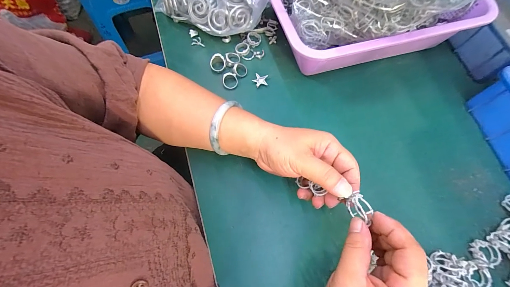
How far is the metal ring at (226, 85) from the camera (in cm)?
35.5
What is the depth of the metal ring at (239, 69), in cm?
36.1
